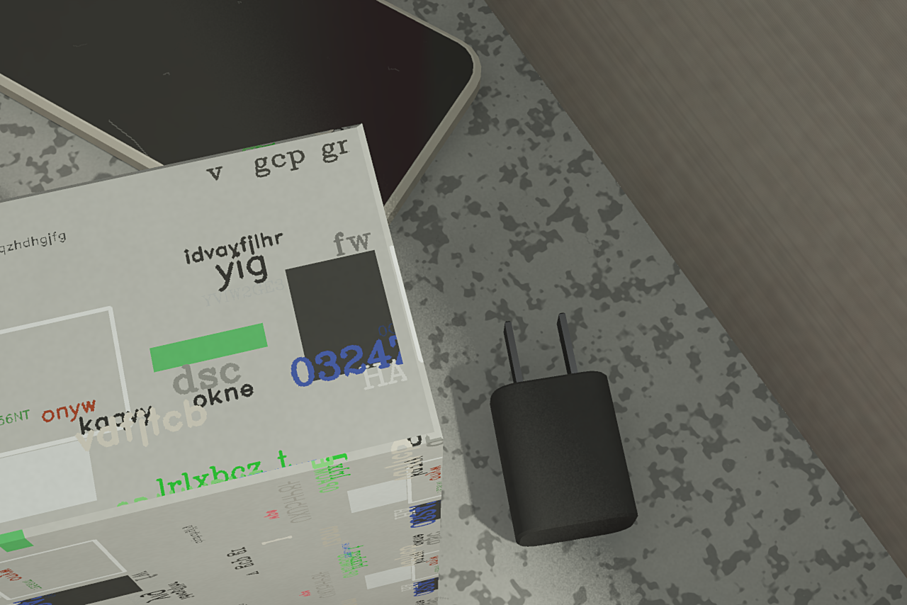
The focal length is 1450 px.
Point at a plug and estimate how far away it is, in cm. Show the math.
Location: (561, 452)
Edges: (497, 439), (615, 416)
Apparent size = √((615 − 497)² + (439 − 416)²) = 120 px
Actual size ≈ 2.7 cm
Depth = focal length × actual size ÷ apparent size = 1450 × 2.7 ÷ 120 = 32.6 cm
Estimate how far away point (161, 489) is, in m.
0.16
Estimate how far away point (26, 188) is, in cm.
35.7
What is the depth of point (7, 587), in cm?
17.1
